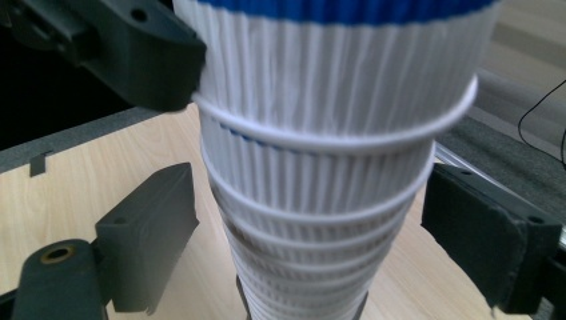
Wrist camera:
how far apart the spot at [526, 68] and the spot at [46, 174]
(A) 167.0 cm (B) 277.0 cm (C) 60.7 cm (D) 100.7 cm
(A) 167.0 cm

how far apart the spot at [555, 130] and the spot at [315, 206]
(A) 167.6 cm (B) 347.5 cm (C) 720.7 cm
(A) 167.6 cm

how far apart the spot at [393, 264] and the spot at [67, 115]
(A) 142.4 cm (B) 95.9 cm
(A) 142.4 cm

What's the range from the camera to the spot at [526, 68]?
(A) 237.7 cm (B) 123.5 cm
(B) 123.5 cm

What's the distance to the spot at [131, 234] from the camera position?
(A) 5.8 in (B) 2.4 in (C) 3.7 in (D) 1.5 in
(B) 2.4 in

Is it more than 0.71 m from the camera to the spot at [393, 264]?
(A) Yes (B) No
(B) No

